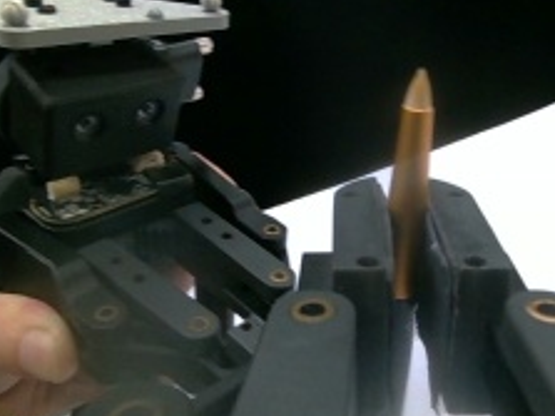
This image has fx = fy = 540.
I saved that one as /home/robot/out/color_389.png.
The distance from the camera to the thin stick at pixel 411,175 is 9.1 cm.
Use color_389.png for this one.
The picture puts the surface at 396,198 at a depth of 9.4 cm.
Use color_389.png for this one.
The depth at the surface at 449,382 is 7.9 cm.
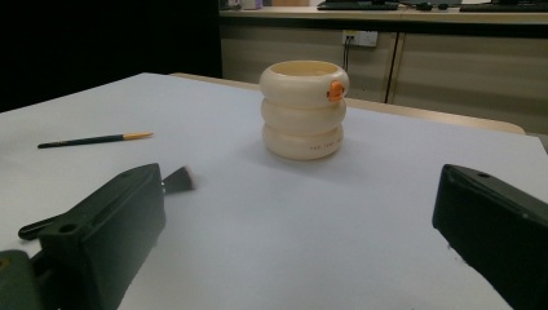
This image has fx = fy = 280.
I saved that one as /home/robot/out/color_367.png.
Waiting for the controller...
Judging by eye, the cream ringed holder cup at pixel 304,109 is 30.0 cm from the camera.
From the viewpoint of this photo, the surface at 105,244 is 6.0 cm away.
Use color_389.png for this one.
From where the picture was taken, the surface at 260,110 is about 111.3 cm away.
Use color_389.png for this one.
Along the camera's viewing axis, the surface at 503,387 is 7.1 cm out.
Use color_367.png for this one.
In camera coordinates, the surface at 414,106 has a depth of 148.0 cm.
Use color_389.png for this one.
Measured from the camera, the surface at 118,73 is 15.2 cm away.
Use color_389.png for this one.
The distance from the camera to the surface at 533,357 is 5.9 cm.
